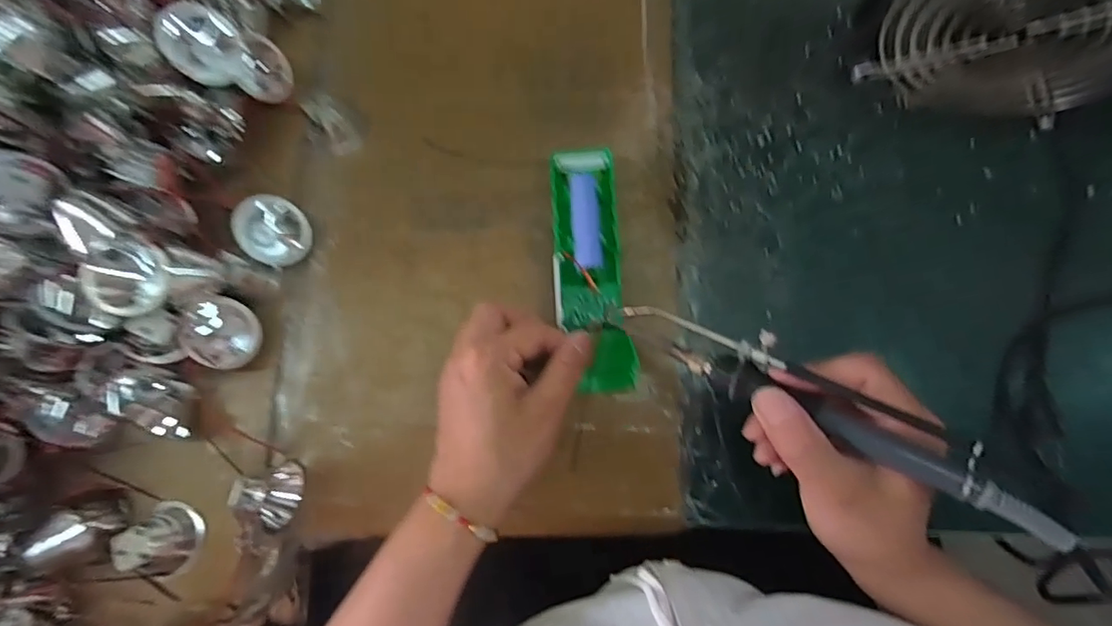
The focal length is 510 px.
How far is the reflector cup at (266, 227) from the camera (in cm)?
33.8
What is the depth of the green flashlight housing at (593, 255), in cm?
31.7
